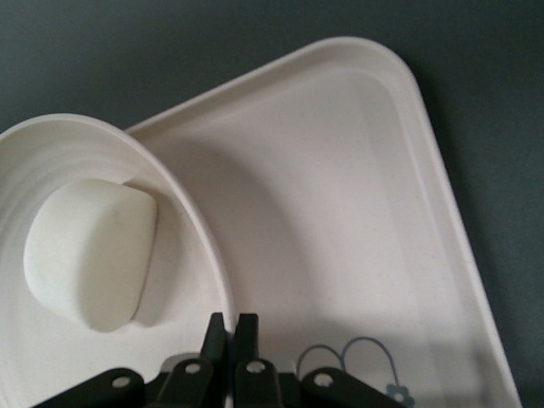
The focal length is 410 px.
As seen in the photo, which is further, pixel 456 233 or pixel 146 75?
pixel 146 75

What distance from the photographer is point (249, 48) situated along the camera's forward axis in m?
0.197

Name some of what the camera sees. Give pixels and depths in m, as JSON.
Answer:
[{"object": "bun", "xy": [90, 252], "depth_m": 0.169}, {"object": "tray", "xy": [377, 209], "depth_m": 0.164}, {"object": "small drawing", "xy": [362, 362], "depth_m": 0.162}]

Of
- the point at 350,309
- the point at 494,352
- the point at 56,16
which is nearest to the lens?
the point at 494,352

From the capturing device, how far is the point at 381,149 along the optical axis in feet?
0.543

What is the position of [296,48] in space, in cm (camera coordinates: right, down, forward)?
(1.1, -7.2, 18.7)

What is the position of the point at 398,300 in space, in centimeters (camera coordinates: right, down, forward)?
(4.8, 3.7, 15.8)

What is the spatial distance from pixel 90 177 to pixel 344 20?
0.145 m

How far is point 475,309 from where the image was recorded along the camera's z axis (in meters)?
0.147

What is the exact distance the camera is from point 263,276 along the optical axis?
0.182 m

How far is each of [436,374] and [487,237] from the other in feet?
0.174

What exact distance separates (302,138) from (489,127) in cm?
7.2

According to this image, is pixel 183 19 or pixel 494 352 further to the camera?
pixel 183 19

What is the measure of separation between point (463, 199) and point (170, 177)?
112 mm

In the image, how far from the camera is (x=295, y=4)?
0.621ft

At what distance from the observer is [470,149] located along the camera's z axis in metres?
0.156

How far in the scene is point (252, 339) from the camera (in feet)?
0.460

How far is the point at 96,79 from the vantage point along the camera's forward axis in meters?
0.234
